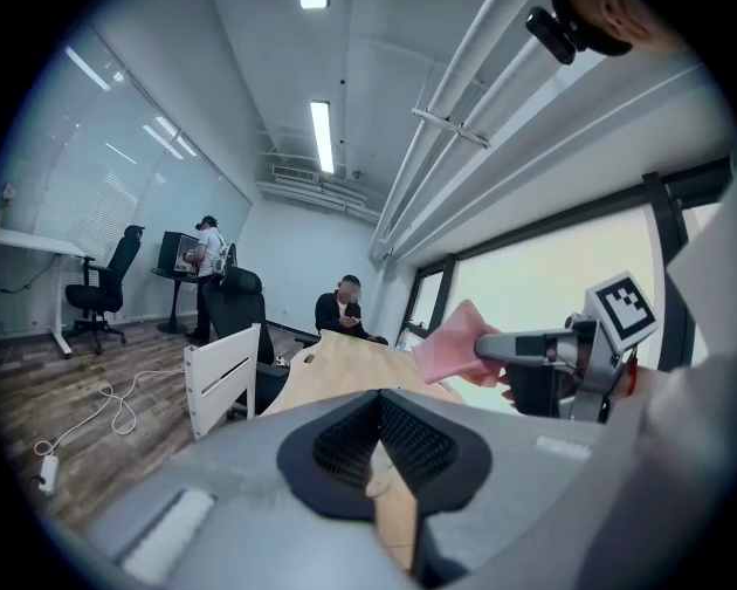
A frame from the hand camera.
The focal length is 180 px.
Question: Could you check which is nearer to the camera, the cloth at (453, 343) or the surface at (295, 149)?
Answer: cloth at (453, 343)

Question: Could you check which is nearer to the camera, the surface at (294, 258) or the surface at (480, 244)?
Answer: surface at (480, 244)

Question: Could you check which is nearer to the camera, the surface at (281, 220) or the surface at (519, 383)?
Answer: surface at (519, 383)

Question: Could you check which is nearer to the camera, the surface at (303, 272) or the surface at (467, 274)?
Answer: surface at (467, 274)

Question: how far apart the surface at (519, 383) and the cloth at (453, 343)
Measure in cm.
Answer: 9

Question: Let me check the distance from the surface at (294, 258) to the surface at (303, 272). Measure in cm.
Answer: 35

